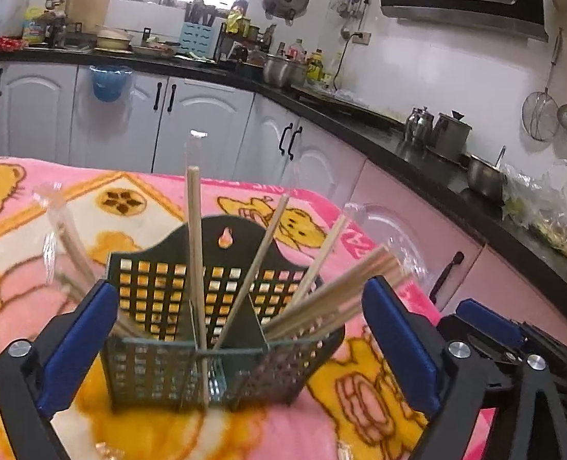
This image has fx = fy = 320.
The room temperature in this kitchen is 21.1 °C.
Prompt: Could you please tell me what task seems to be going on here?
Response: Sorting chopsticks into a holder

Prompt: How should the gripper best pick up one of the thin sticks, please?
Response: Grip it gently around its middle

Prompt: What depth does the camera see the black perforated utensil holder at [154, 366] at, in centimetres? Roughly is fine. Number only.
Response: 19

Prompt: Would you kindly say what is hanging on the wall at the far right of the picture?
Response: A wire mesh strainer

Prompt: Which is nearer in depth, the point at [37, 231] or the point at [213, 2]?
Response: point at [37, 231]

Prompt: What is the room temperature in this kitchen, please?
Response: 21.1 °C

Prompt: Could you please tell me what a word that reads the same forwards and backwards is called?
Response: A palindrome

Prompt: Estimate how far from the lens the point at [364, 388] is. Answer in centimetres. Roughly is fine. Number only.
Response: 32

